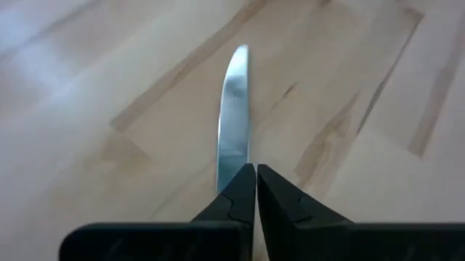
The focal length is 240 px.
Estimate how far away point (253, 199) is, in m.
0.07
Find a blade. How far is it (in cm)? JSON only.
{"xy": [233, 127], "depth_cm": 15.1}
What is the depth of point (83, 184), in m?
0.13
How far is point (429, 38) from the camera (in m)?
0.21
